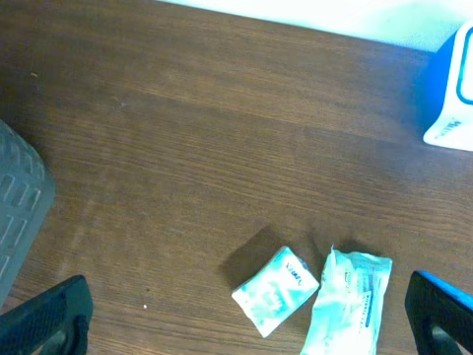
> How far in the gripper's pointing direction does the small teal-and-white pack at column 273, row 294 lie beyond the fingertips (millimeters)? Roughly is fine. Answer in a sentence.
The small teal-and-white pack at column 273, row 294 lies ahead of the gripper tips, along the gripper axis, by 163 mm.
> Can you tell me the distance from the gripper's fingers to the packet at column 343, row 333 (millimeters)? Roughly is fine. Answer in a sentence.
The gap from the gripper tips to the packet at column 343, row 333 is around 251 mm.
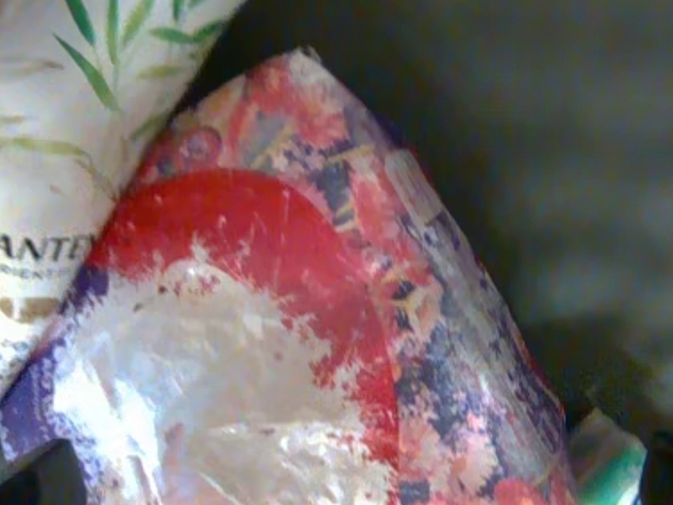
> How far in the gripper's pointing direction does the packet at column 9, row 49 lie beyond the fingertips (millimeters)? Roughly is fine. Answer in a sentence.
The packet at column 9, row 49 lies ahead of the gripper tips, along the gripper axis, by 27 mm.
